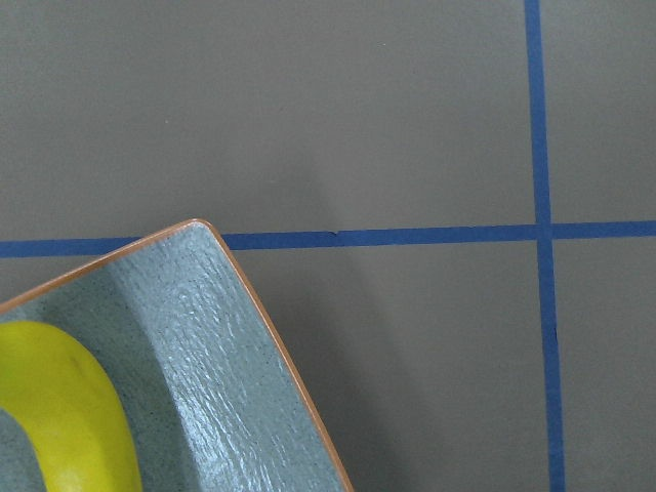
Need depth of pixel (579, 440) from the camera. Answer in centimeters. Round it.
Roughly 31 centimeters.

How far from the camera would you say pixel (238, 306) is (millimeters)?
238 millimeters or so.

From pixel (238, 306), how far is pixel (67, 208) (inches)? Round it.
~6 inches

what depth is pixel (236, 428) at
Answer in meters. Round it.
Approximately 0.25 meters.

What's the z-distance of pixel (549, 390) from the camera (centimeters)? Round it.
It's about 31 centimeters away.

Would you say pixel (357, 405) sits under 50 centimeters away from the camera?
yes

